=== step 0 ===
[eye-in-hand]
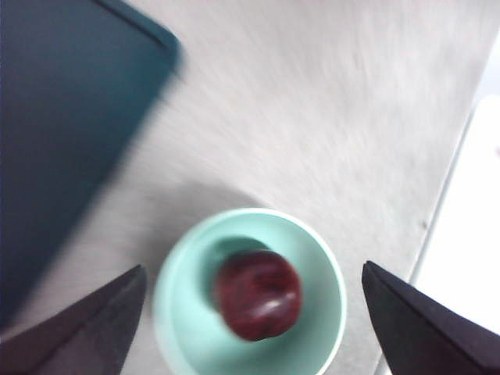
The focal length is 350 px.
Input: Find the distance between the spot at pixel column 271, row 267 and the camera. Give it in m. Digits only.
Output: 0.24
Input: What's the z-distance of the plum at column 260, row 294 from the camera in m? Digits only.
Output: 0.23
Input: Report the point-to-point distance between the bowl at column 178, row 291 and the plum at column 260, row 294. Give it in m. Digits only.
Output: 0.06
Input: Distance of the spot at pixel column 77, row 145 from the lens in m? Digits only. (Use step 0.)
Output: 0.27
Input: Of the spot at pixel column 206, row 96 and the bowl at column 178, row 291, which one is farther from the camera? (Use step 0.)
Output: spot at pixel column 206, row 96
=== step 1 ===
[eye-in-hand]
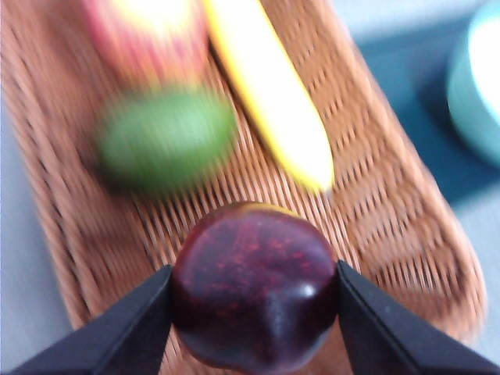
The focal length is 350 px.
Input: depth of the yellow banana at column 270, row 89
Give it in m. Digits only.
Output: 0.23
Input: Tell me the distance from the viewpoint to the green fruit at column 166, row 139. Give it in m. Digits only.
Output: 0.19
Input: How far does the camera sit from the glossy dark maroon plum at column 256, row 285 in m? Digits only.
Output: 0.10
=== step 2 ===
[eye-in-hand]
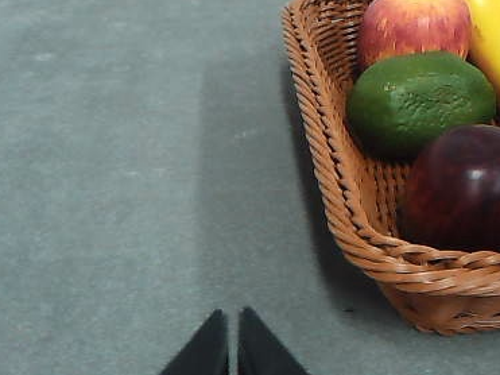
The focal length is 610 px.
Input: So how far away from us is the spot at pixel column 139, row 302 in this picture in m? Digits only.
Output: 0.28
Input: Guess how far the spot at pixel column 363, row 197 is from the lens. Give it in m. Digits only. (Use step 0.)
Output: 0.32
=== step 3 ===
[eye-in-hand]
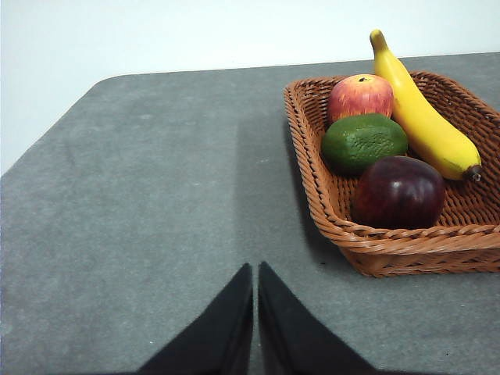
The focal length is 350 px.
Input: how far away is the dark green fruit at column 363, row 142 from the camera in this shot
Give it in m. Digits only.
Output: 0.32
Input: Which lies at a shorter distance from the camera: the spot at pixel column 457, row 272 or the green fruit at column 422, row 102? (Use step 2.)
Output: spot at pixel column 457, row 272
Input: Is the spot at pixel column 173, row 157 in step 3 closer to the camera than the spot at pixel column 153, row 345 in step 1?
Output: no
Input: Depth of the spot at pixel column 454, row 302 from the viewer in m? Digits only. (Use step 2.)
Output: 0.23
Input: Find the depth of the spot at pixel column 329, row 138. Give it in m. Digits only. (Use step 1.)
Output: 0.24
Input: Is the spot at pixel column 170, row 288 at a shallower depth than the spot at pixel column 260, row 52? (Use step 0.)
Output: yes
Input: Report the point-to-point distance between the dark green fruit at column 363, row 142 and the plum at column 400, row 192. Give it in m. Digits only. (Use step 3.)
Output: 0.08
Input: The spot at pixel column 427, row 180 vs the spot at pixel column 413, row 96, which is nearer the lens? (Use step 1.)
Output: spot at pixel column 427, row 180
